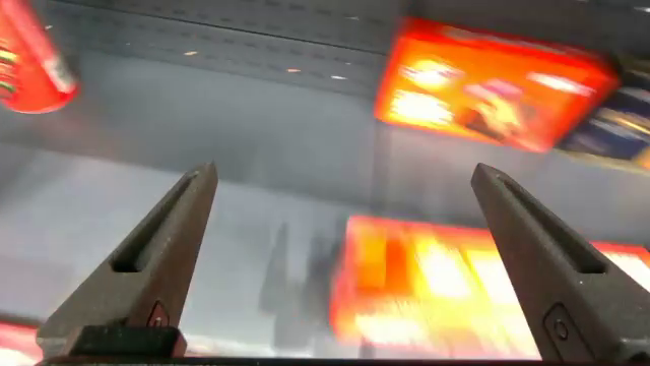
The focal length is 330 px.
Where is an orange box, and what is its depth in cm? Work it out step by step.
Pixel: (485, 86)
Edges: (487, 140), (508, 36)
Size in pixels = sqrt((508 - 487)**2 + (140 - 36)**2) = 106 px
Real size ~ 11.6 cm
Distance = focal length * real size / size in pixels = 330 * 11.6 / 106 = 36.1 cm
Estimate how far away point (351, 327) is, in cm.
23.9
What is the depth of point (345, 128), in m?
0.39
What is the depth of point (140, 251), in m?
0.08
